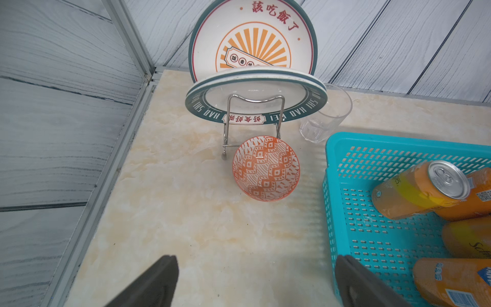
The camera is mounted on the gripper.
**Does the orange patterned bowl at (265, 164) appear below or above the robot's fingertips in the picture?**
above

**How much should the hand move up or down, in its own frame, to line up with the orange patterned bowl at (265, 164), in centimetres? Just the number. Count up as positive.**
-6.9

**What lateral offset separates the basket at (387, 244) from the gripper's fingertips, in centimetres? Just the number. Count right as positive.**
24.1

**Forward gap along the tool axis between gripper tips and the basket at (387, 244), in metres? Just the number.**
0.148

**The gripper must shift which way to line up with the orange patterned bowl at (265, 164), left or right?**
right

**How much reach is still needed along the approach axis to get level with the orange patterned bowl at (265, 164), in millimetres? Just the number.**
237

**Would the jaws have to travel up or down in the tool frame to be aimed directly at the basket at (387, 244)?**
down

